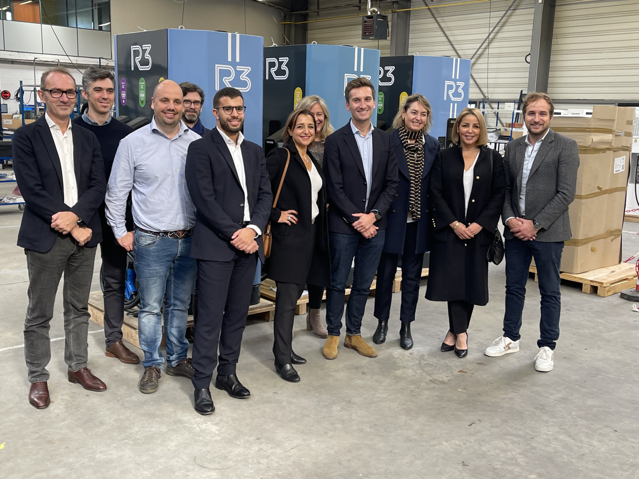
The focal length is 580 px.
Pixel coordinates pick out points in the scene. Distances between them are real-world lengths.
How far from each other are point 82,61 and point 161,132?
15602 mm

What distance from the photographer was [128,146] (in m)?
2.86

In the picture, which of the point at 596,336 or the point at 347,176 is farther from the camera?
the point at 596,336

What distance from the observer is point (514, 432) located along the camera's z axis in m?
2.79

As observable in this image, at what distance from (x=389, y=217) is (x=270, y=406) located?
55.1 inches

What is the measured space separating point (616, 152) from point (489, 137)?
6016 millimetres

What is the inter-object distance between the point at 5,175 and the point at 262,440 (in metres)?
8.93

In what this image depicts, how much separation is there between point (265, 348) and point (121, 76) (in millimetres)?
2276

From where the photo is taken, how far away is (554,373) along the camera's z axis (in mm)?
3510

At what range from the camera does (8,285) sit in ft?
16.4

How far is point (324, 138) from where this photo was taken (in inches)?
140

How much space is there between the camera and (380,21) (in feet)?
44.6

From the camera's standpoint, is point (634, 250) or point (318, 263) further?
point (634, 250)

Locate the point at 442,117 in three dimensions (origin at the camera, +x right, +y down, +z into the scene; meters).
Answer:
(1.21, -1.20, 5.67)

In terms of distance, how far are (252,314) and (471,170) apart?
1915 millimetres

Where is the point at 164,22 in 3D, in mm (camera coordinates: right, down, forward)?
(-4566, -6398, 17000)

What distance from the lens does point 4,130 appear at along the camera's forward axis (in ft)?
41.1

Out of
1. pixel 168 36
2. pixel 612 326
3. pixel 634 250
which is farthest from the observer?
pixel 634 250

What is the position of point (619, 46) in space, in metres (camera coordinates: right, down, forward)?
(6.07, -3.91, 11.67)

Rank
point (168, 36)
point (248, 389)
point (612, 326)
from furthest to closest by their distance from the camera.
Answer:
point (612, 326) > point (168, 36) > point (248, 389)

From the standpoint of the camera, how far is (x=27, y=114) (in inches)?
518

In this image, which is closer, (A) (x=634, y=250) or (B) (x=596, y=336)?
(B) (x=596, y=336)

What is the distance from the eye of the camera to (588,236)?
5.31 m
